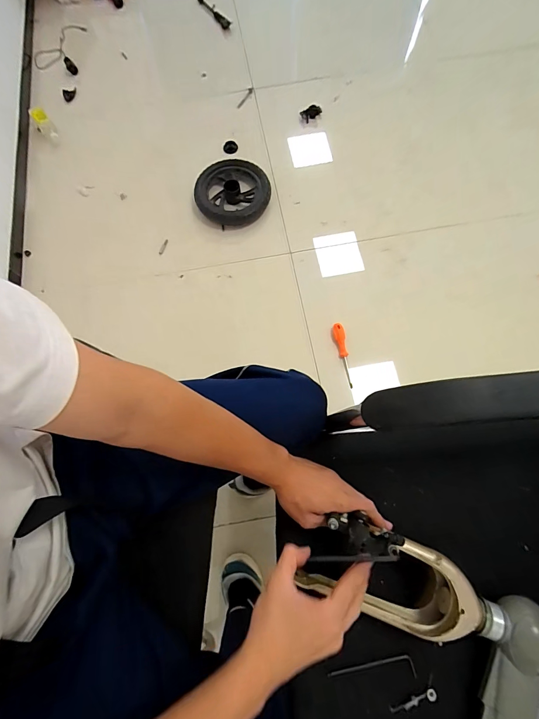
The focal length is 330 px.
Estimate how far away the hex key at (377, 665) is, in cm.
41.4
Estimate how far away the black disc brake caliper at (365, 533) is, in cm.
40.1
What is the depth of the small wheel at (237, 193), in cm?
119.4
